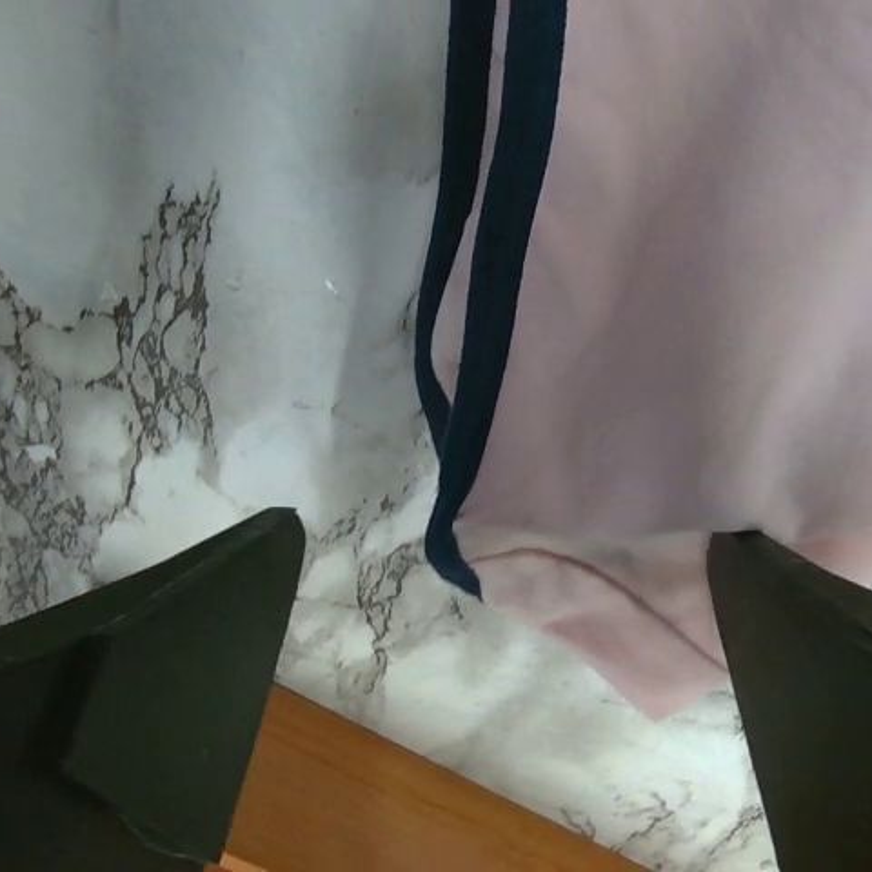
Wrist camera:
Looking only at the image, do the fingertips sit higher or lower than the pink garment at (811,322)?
The fingertips are lower in the image.
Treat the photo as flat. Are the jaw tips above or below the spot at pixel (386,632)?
In the photo, the jaw tips are above the spot at pixel (386,632).
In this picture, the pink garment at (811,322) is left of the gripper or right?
Hmm, right.
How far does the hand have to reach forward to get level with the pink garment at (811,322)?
It's 0.007 metres.
